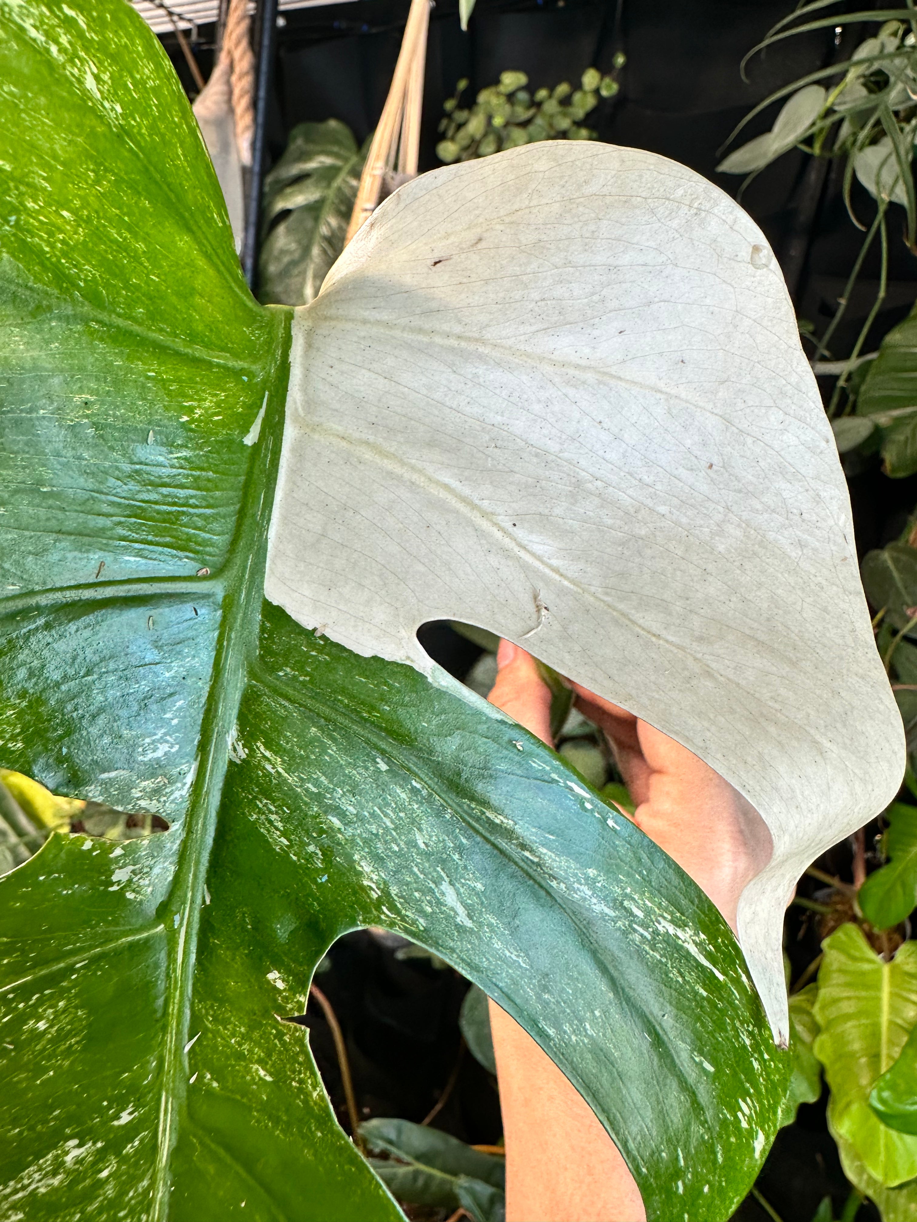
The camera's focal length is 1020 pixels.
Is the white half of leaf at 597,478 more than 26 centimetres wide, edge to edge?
no

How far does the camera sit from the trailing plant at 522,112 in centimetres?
64.4 centimetres

